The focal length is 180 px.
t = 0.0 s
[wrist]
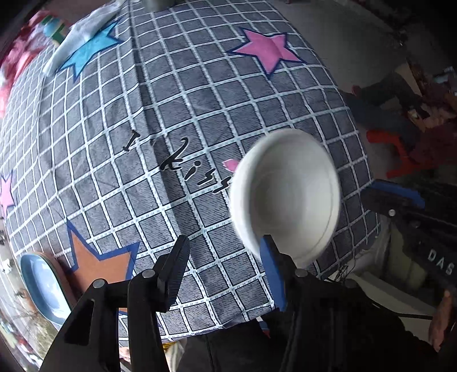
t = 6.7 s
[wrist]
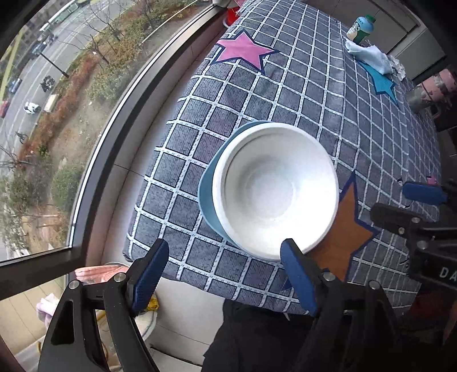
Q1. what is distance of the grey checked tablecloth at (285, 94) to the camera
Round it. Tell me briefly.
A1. It's 22 centimeters away.

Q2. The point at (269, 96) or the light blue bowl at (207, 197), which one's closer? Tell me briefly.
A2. The nearer one is the light blue bowl at (207, 197).

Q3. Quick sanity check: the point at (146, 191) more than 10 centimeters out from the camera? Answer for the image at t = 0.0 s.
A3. yes

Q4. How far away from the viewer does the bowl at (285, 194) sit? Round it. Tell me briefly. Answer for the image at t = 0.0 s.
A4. Estimated at 19 centimeters.

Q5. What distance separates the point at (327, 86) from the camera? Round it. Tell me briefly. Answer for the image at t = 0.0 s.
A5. Approximately 20 centimeters.

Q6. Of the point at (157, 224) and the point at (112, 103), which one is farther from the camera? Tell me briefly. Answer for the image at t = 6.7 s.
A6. The point at (112, 103), by depth.

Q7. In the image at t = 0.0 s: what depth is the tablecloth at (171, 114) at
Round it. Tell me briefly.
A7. The tablecloth at (171, 114) sits about 19 centimeters away.

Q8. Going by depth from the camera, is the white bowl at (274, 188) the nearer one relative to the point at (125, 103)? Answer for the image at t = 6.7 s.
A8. yes

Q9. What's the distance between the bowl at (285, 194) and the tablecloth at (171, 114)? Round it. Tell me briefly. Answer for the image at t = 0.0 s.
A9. Roughly 16 centimeters in a straight line.

